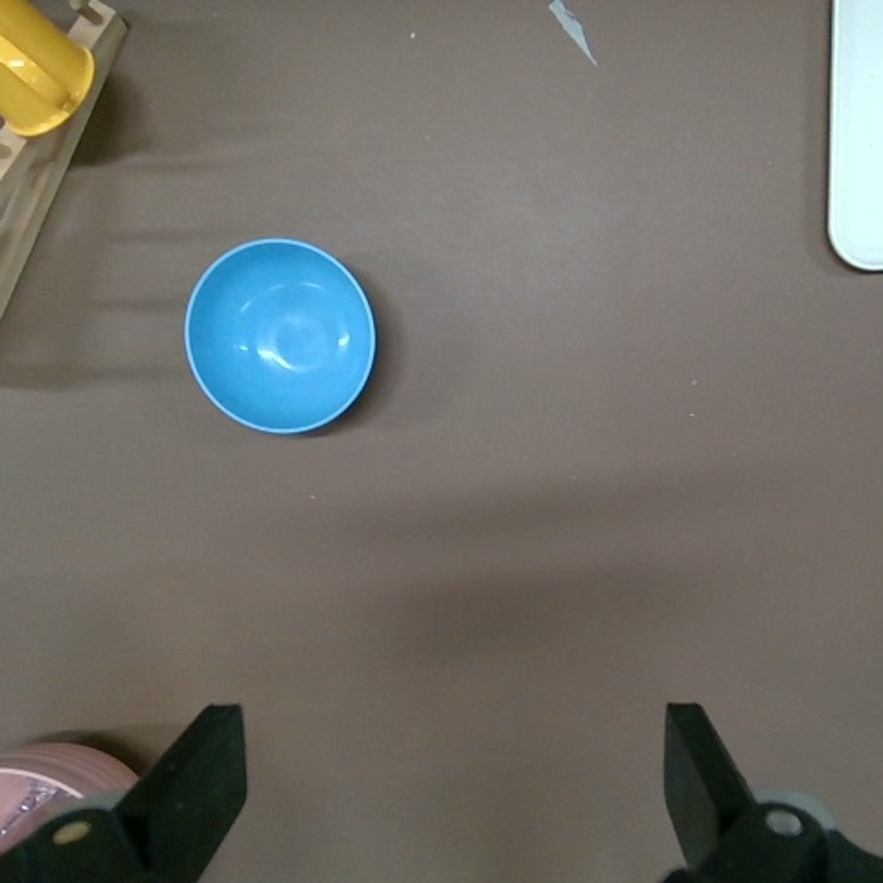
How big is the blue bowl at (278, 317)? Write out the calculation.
Actual span ≈ 13.3 cm
Edge pixels: (211, 267), (348, 405)
Apparent span = √((348 − 211)² + (405 − 267)²) = 194 px
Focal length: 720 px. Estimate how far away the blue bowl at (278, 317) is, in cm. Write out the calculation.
Depth = focal length × actual span ÷ apparent span = 720 × 13.3 ÷ 194 = 49.4 cm
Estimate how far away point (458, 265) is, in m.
0.53
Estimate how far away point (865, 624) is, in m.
0.56
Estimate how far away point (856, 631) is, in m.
0.56
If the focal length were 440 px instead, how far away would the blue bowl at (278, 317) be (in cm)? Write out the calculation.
Depth = focal length × actual span ÷ apparent span = 440 × 13.3 ÷ 194 = 30.2 cm
